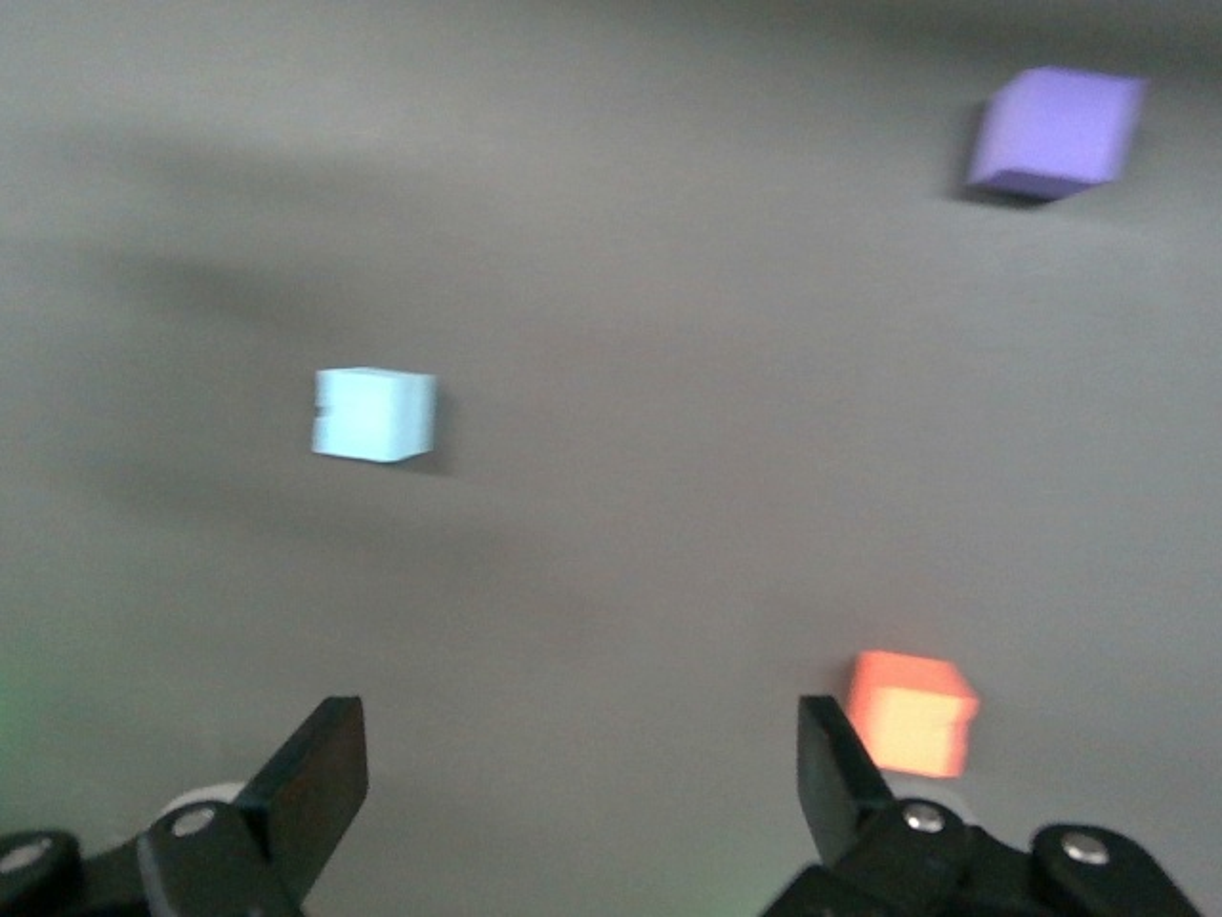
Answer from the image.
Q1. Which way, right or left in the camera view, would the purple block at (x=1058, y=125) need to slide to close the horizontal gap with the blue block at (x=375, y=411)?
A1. Left.

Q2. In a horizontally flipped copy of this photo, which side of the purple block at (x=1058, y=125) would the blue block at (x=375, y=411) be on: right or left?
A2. Right.

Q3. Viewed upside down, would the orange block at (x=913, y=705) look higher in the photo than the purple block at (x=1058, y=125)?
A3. Yes.

